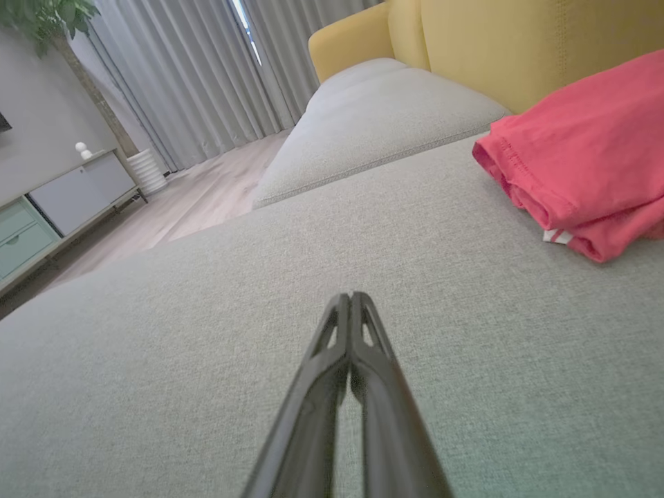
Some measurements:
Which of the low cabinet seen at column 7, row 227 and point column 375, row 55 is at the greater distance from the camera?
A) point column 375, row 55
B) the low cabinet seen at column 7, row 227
A
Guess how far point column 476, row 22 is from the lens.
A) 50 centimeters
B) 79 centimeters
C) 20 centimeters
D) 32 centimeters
B
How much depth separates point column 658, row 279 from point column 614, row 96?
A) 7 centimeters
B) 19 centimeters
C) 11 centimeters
A
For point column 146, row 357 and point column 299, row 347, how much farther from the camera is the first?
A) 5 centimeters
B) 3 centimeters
A
